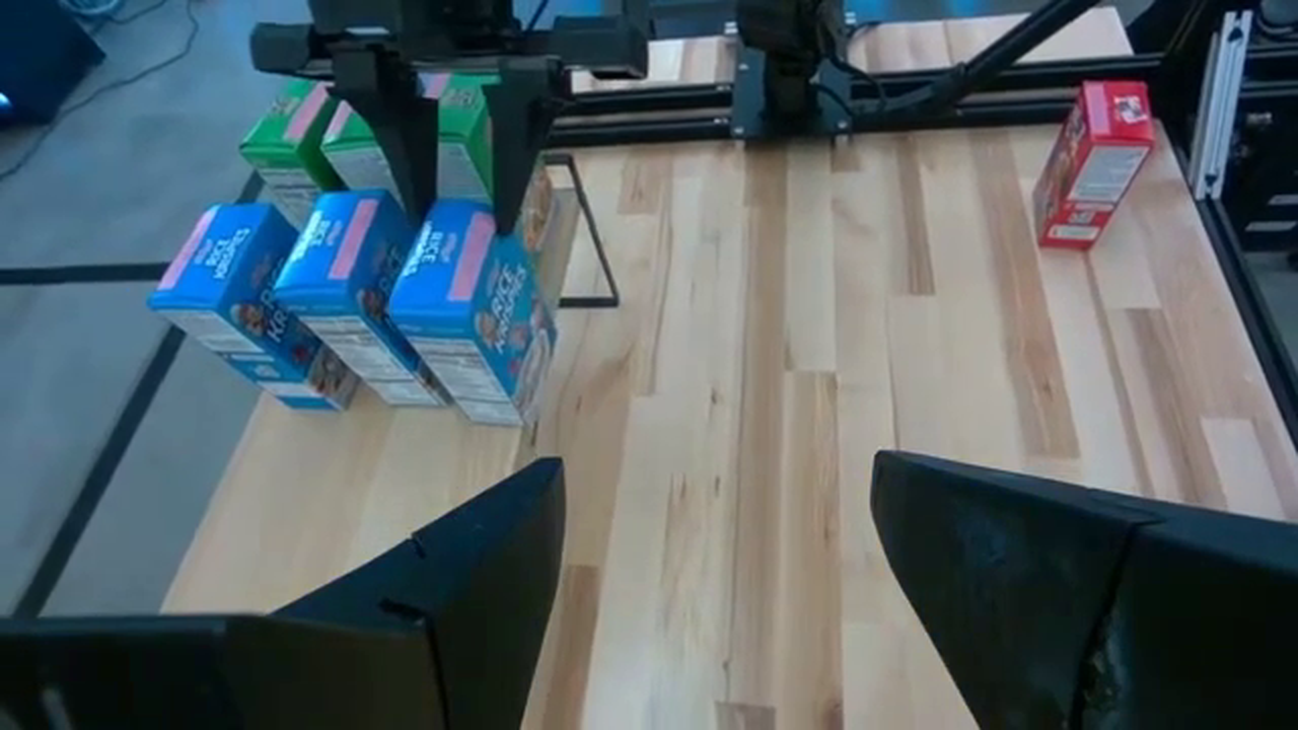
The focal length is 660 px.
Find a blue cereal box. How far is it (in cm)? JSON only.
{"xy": [467, 305], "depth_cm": 30.8}
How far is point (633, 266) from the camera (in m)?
0.654
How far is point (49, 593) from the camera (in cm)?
150.6
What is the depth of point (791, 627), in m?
0.458
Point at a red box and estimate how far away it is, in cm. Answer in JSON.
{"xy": [1106, 134], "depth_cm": 49.1}
